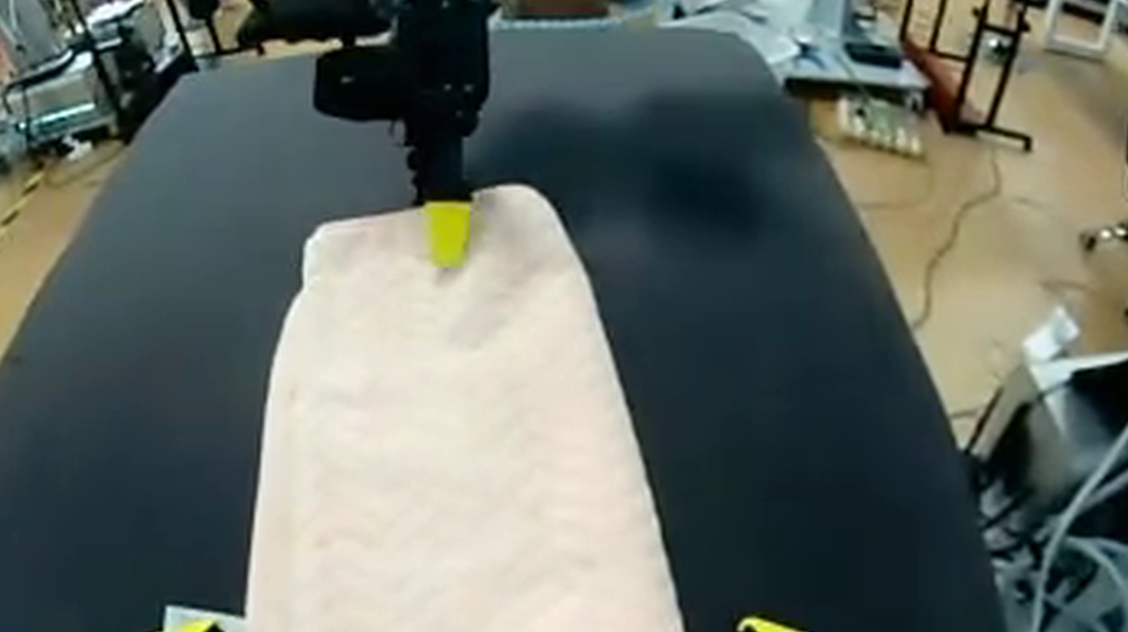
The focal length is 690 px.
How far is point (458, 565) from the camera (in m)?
0.305
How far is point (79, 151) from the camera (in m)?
2.113
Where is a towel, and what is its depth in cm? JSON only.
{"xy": [458, 509], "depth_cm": 33.1}
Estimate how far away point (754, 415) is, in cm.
36.7
